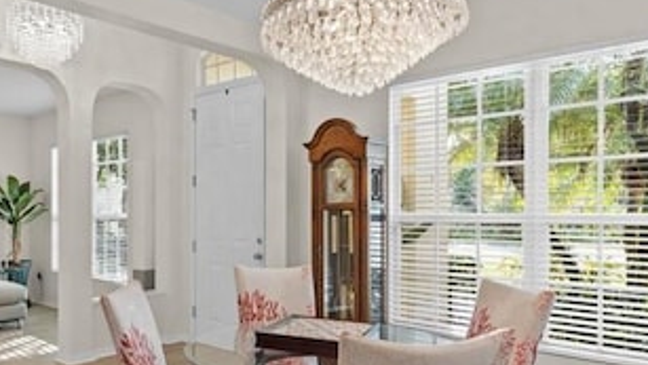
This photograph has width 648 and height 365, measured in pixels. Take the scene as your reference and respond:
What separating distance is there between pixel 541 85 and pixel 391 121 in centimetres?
94

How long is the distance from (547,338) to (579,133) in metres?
1.18

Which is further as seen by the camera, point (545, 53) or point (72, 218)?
point (72, 218)

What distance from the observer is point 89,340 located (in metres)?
4.62

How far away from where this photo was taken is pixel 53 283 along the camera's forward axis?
7.48 m

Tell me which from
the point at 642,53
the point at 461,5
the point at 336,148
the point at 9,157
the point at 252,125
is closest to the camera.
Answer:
the point at 461,5

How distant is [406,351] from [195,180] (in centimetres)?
409

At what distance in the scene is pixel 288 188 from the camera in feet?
14.7

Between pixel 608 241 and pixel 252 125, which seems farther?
pixel 252 125

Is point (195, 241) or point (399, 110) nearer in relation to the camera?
point (399, 110)

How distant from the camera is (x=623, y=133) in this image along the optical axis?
3397mm

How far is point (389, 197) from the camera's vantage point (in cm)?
413

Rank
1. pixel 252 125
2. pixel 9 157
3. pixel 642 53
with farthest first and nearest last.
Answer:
pixel 9 157 > pixel 252 125 > pixel 642 53

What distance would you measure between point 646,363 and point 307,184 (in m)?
2.37

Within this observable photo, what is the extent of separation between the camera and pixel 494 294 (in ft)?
8.64

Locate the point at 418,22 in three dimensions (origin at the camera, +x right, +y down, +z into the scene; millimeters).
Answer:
(313, -557, 2136)

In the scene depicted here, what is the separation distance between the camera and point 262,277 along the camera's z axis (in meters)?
3.12

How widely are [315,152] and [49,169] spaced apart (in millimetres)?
5209

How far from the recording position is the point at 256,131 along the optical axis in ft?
15.6

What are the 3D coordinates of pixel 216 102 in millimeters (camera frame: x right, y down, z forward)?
(-991, -715, 5137)

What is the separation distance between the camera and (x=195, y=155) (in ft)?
17.4

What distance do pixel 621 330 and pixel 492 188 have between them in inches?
40.3

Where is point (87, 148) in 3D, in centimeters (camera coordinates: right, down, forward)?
(-201, -29, 465)
